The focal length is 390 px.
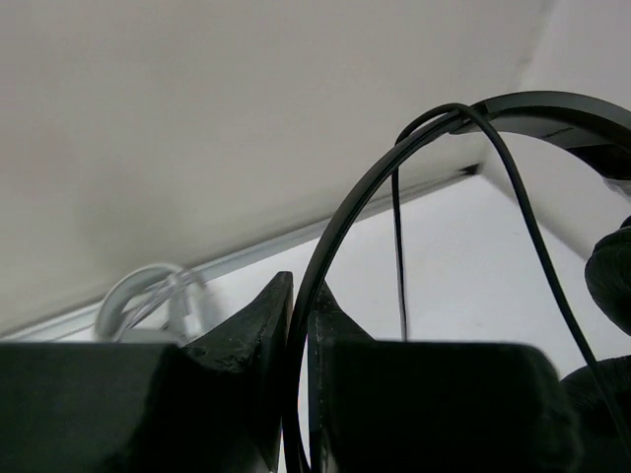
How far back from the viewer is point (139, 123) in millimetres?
489

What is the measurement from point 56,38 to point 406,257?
61.5cm

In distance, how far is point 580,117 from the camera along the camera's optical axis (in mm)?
115

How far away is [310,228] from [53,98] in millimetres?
484

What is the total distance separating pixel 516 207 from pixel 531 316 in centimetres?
27.8

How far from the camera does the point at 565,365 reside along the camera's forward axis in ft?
2.02

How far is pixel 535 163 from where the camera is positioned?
2.640ft

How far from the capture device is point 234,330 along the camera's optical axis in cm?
8.9

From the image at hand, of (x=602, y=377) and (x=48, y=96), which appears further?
(x=48, y=96)

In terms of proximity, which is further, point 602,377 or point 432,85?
point 432,85

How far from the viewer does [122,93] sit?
1.488 ft

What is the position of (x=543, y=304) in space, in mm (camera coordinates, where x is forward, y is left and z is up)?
(688, -409, -116)

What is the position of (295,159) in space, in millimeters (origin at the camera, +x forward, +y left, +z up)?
(660, 34, 138)

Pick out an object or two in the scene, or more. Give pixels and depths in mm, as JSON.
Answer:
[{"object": "thin black headband", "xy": [345, 211], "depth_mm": 112}]

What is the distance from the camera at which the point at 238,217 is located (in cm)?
69.9

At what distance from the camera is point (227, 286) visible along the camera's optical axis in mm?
696

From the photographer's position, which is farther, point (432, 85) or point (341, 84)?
point (432, 85)

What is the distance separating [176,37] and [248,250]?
1.332 feet
